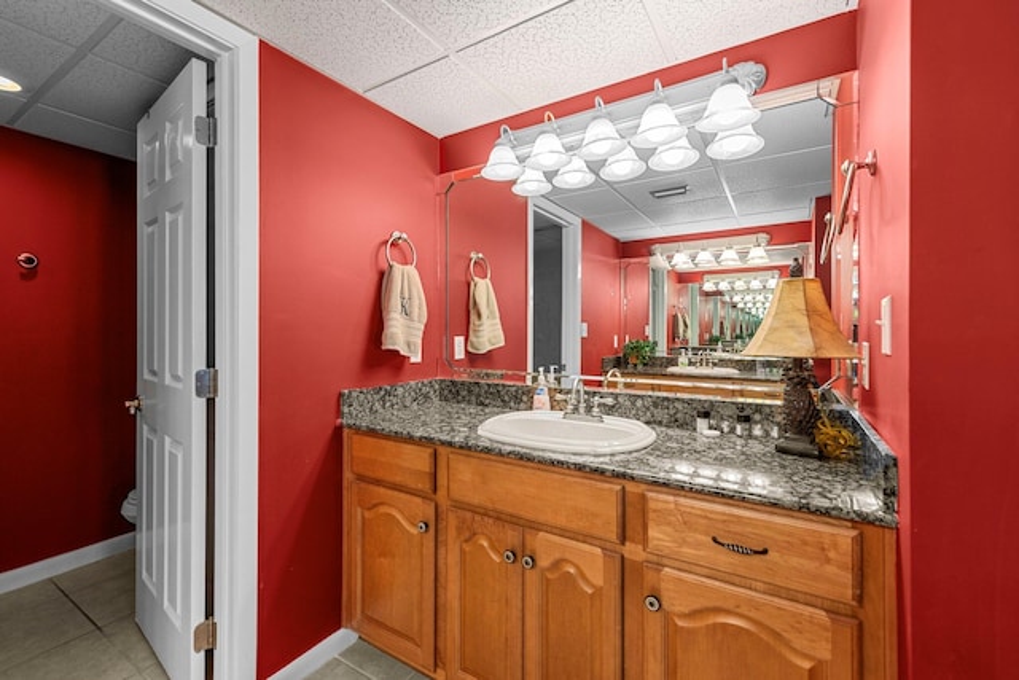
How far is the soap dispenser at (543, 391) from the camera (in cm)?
182.4
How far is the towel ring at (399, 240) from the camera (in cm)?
196.7
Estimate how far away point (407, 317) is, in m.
1.89
